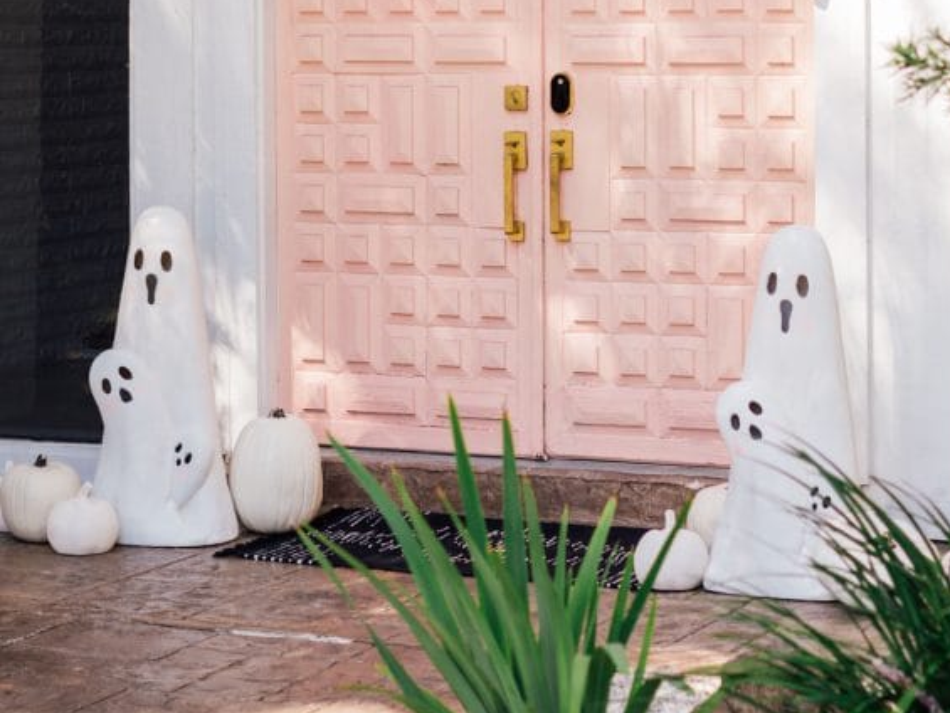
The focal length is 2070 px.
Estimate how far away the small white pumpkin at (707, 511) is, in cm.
594.1
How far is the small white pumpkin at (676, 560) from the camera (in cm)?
575.8
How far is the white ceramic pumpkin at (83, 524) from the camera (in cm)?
621.1
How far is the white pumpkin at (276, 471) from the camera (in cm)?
638.3
